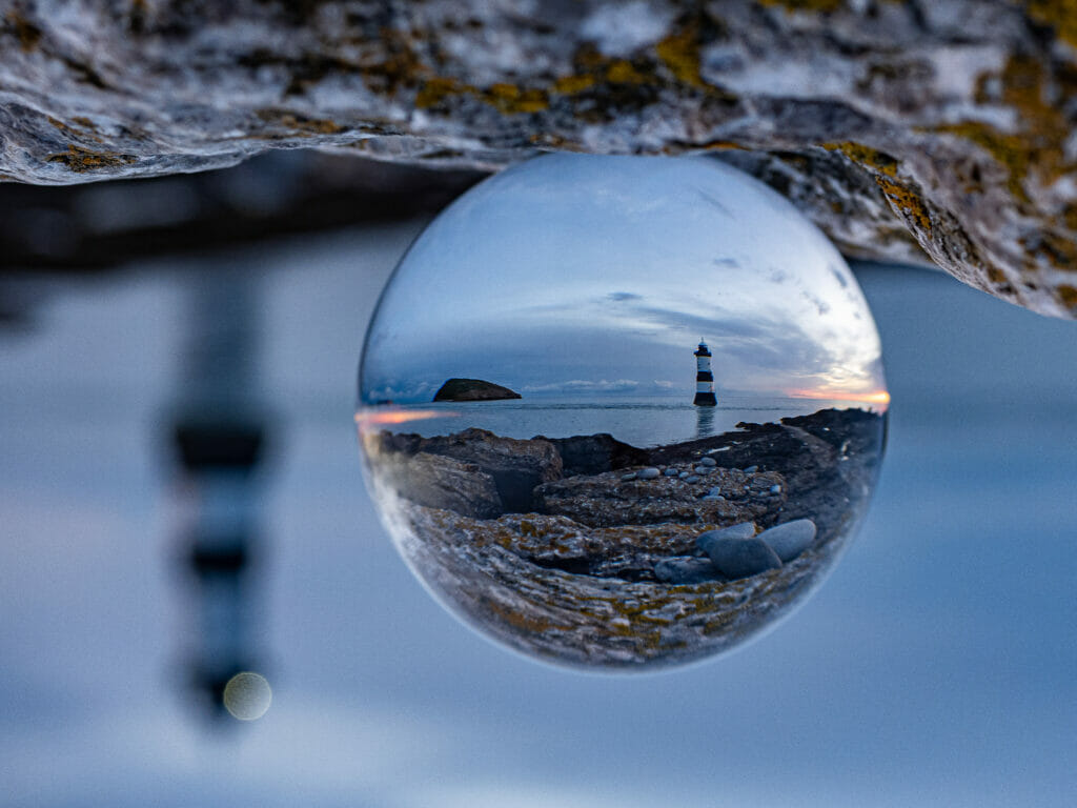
The crystal sphere at pixel x=620, y=409 — how wide is it in reality? Tell me briefly.
For the crystal sphere at pixel x=620, y=409, the width is 0.080 metres.
What depth would a depth sensor at the camera report for the crystal sphere at pixel x=620, y=409? Tell me briefly.
From the lens, the crystal sphere at pixel x=620, y=409 is about 0.155 metres away.
